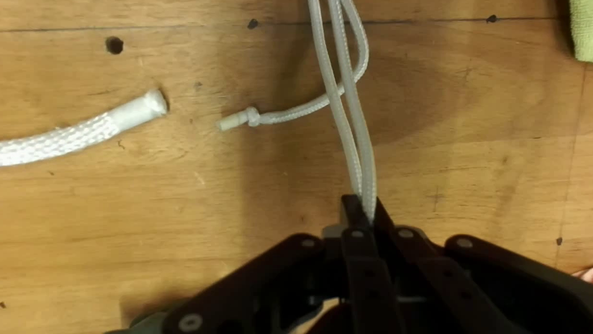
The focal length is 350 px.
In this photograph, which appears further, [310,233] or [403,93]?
[310,233]

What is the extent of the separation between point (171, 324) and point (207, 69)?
0.16m

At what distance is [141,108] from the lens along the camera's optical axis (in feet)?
0.65

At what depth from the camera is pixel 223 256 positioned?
0.24 m

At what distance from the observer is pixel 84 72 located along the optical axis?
200 millimetres

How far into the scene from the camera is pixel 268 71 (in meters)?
0.21

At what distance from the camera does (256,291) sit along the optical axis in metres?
0.10

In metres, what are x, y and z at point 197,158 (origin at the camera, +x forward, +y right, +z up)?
(0.219, -0.061, 0.005)

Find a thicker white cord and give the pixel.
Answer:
[74, 140]

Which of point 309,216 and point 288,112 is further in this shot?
point 309,216

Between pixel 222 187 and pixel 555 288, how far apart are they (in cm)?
17.5

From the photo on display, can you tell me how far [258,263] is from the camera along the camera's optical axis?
0.11 metres

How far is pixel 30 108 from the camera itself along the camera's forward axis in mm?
202

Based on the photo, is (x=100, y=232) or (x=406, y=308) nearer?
(x=406, y=308)

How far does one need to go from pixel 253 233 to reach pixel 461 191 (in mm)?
145

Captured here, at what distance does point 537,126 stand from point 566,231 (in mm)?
88

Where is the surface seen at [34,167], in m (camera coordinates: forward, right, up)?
(0.210, -0.155, -0.001)

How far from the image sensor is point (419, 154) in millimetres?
233

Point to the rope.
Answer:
[337, 101]
